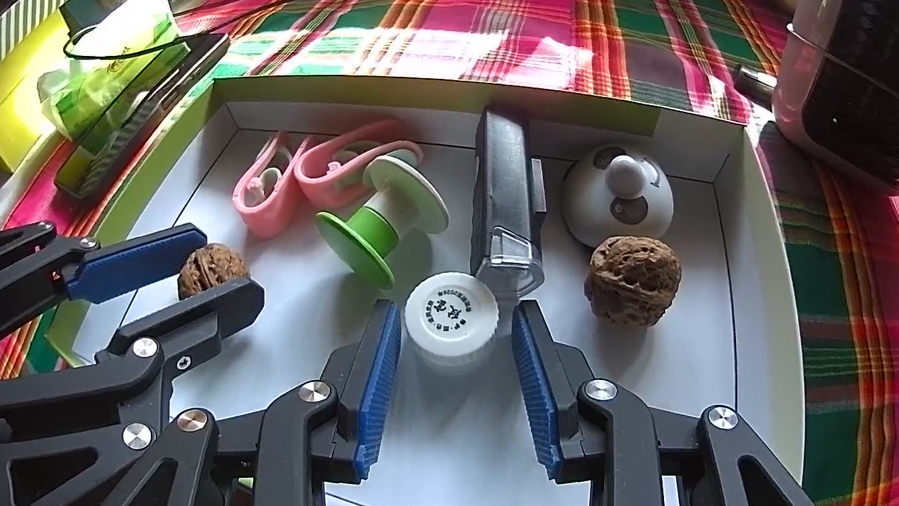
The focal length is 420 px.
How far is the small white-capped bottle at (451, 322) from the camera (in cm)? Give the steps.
Real size ≈ 2.6 cm
Endpoints: (414, 346), (493, 297)
Size in the image = √((493 − 414)² + (346 − 297)²) = 93 px
Depth = focal length × real size / size in the image = 420 × 2.6 / 93 = 11.7 cm
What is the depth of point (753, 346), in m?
0.101
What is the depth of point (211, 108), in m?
0.175
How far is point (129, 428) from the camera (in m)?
0.060
